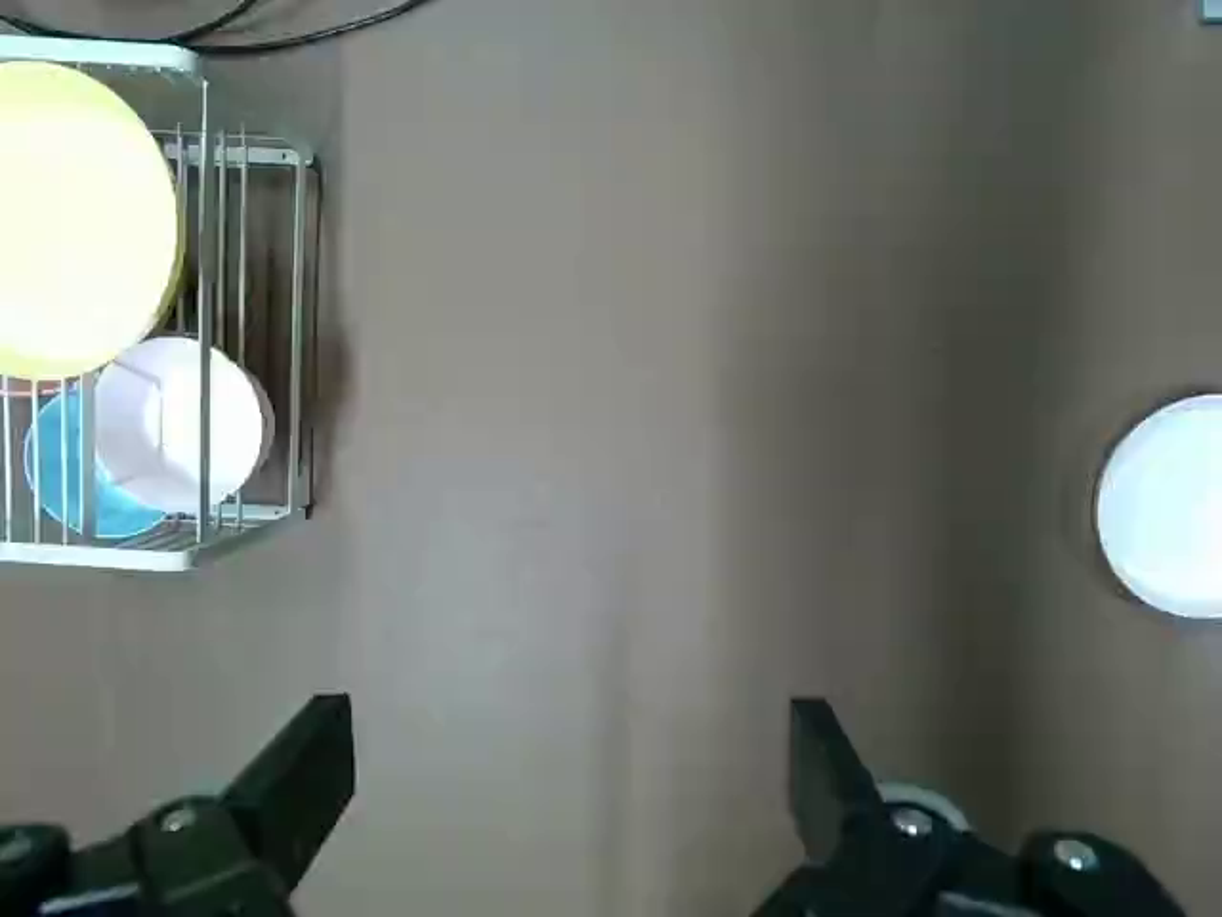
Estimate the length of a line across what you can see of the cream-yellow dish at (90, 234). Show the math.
Actual size: about 16.6 cm
Edges: (92, 79), (92, 369)
Size in the image = 369 - 79 = 290 px
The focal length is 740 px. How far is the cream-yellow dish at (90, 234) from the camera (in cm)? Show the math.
Depth = focal length * actual size / size in the image = 740 * 16.6 / 290 = 42.4 cm
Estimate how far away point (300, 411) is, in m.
0.611
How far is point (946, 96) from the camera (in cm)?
59.3
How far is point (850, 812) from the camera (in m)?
0.103
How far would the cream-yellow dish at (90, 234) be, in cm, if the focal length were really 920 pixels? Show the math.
Depth = focal length * actual size / size in the image = 920 * 16.6 / 290 = 52.7 cm
